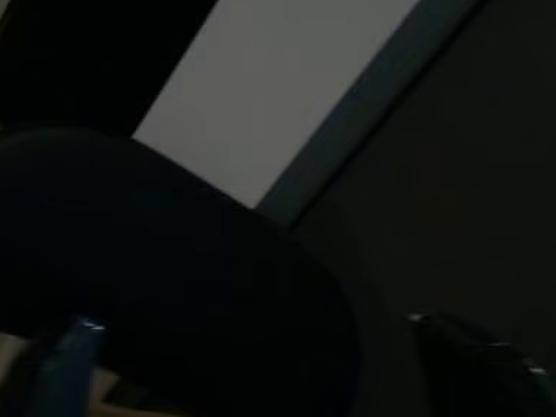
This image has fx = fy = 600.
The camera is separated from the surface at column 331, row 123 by 585 mm.
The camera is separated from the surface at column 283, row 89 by 580 mm.
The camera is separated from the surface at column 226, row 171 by 598 mm.
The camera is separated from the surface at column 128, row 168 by 475 mm.
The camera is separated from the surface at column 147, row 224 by 477 mm.
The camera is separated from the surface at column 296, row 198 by 657 mm.
